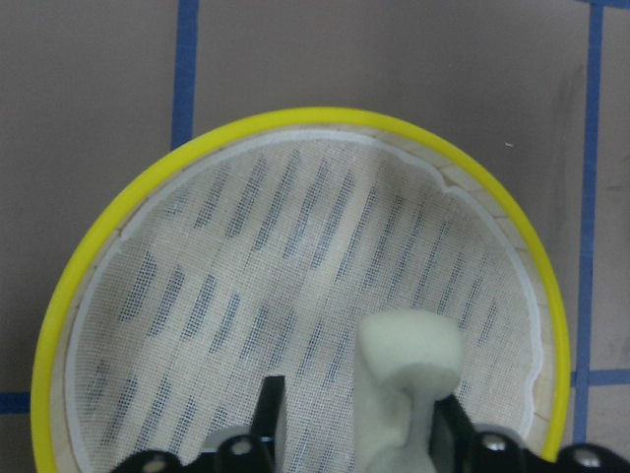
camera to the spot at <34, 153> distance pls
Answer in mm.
Maybe 212 mm.
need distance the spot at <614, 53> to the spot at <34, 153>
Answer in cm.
Somewhere around 33.5 cm.
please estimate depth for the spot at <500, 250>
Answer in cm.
The camera is 22.6 cm from the spot at <500, 250>.
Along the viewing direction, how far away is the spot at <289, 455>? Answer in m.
Around 0.219 m.
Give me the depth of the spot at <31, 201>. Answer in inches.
8.3 in or so.
